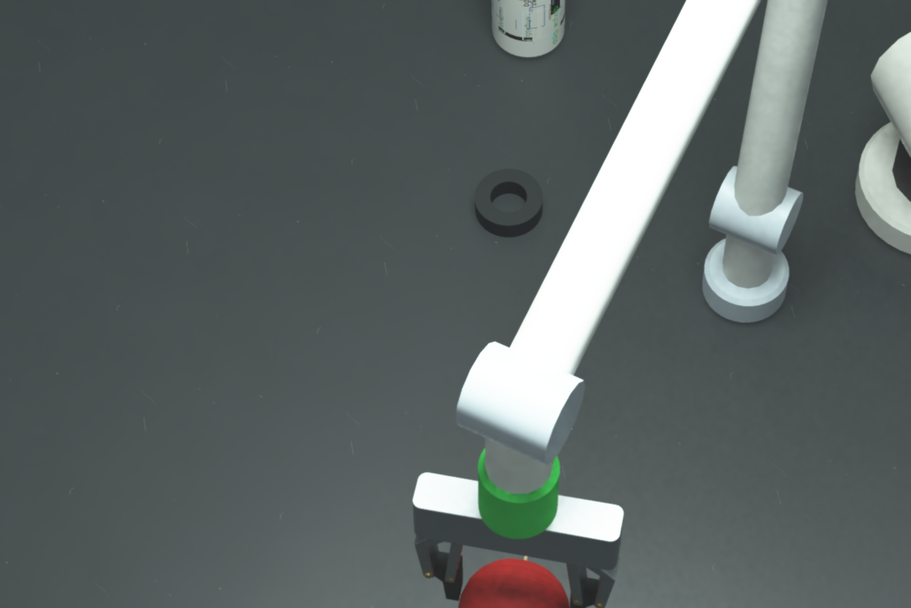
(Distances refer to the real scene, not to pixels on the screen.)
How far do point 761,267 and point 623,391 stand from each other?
153 mm

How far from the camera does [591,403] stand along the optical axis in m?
1.847

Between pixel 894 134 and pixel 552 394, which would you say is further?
pixel 894 134

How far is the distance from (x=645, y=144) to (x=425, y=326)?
58.7 centimetres

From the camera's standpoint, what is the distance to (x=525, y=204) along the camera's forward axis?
6.322ft

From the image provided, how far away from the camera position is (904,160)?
1.870 metres

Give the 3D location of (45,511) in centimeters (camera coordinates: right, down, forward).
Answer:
(-33.4, 16.9, 181.1)

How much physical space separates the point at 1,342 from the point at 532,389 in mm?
743

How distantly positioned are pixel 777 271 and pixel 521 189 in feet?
0.778

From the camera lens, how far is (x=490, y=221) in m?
1.920

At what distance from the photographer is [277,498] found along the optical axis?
1.811m

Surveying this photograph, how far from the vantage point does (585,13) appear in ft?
6.745

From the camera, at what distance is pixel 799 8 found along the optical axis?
1.570 m

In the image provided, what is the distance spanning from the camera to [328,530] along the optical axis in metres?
1.795

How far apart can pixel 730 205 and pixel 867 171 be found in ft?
0.654

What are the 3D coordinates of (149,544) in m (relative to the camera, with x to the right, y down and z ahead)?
(-0.247, 0.194, 1.793)

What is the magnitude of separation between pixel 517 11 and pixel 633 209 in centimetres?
68.0

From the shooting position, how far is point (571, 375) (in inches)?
51.52

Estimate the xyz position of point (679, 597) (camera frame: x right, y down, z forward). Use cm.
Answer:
(17.6, 23.1, 175.6)

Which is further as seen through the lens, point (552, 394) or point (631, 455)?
point (631, 455)
